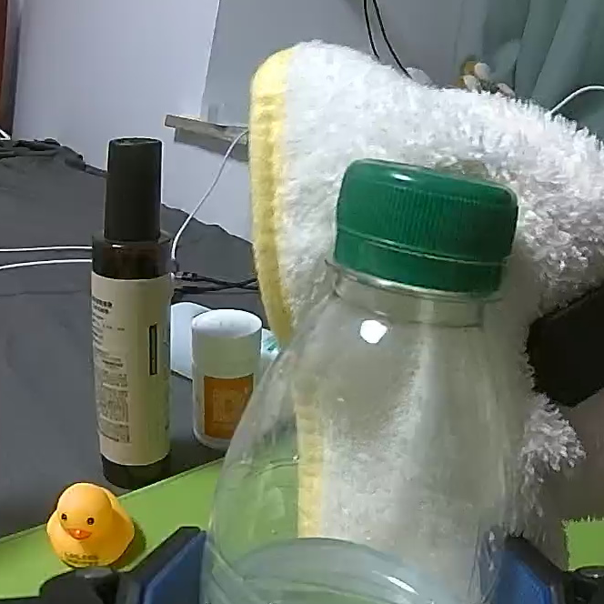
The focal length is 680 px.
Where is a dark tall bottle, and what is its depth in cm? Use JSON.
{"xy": [131, 316], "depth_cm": 35.1}
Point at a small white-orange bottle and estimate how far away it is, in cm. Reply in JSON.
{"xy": [226, 387], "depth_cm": 43.1}
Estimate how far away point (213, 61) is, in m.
0.996
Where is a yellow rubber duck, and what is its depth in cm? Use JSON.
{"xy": [89, 525], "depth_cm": 30.9}
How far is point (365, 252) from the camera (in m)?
0.113
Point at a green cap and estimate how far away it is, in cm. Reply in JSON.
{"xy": [427, 225], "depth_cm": 10.8}
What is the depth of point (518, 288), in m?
0.135
